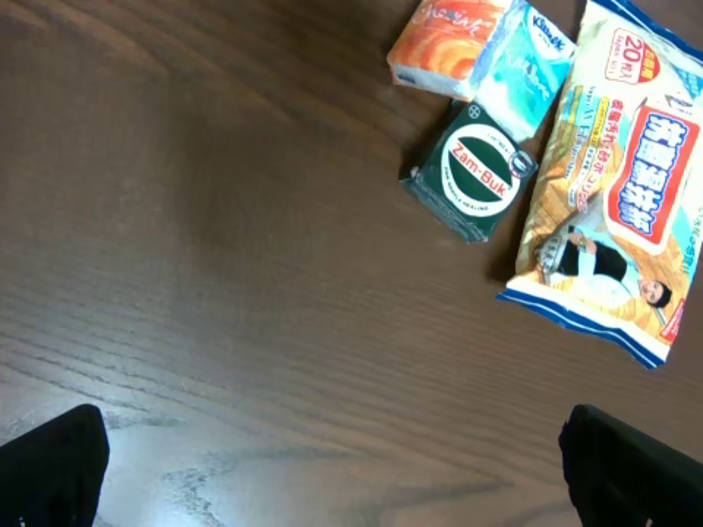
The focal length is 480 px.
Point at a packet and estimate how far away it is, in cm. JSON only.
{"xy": [630, 163], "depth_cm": 30.4}
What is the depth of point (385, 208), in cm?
29.6
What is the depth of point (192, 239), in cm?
26.5
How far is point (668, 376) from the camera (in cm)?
36.1
